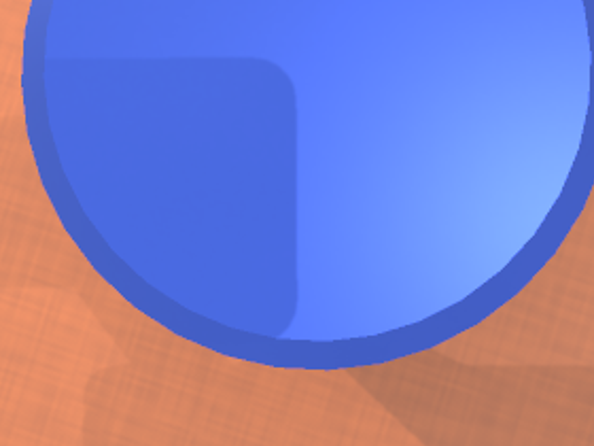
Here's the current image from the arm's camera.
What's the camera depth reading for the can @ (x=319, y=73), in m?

0.129

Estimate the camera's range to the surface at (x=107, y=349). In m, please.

0.242

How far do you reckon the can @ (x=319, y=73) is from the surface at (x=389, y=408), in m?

0.126

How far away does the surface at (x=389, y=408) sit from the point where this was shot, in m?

0.239

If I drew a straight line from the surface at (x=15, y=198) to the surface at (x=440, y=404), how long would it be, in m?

0.105

